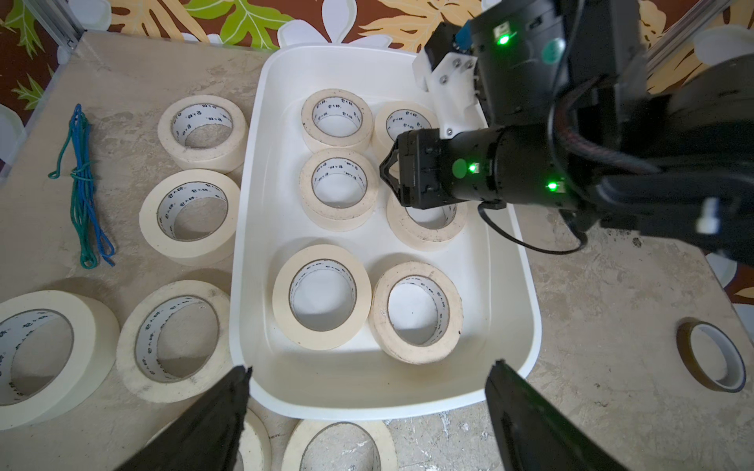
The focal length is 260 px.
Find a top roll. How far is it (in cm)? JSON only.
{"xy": [333, 102], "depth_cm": 44.0}
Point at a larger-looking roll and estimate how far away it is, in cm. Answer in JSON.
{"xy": [158, 386], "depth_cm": 25.8}
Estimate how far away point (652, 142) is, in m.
0.126
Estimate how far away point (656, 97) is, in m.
0.145
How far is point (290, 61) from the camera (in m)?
0.394
